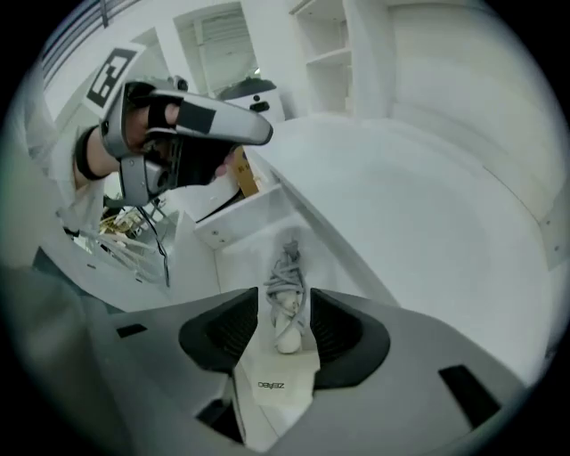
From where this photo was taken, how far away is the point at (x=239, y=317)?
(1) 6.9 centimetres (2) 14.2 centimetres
(1) 6.9 centimetres
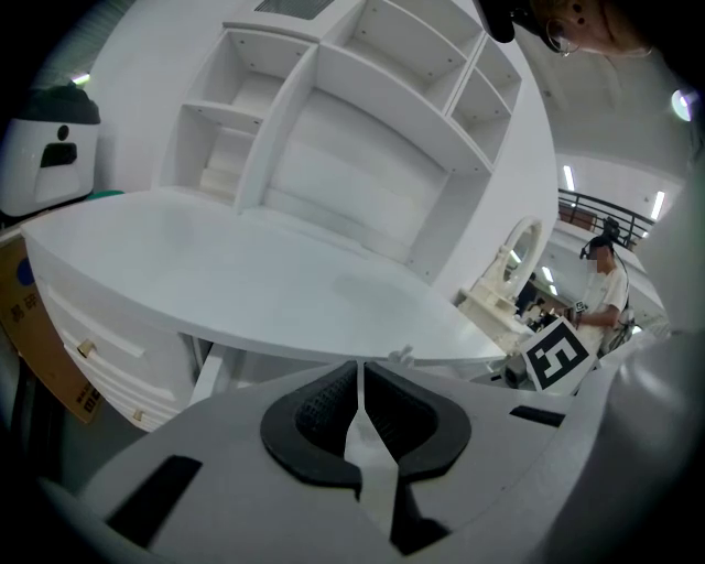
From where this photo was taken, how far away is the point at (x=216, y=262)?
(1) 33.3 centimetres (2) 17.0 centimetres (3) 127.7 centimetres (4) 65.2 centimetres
(2) 17.0 centimetres
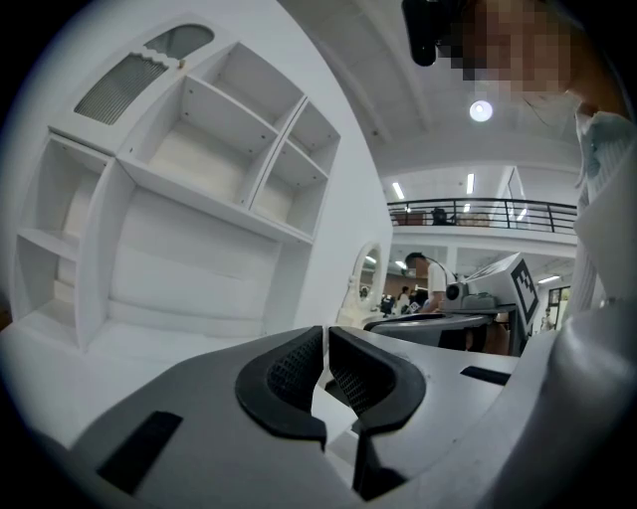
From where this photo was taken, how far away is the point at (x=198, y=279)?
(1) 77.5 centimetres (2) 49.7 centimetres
(2) 49.7 centimetres
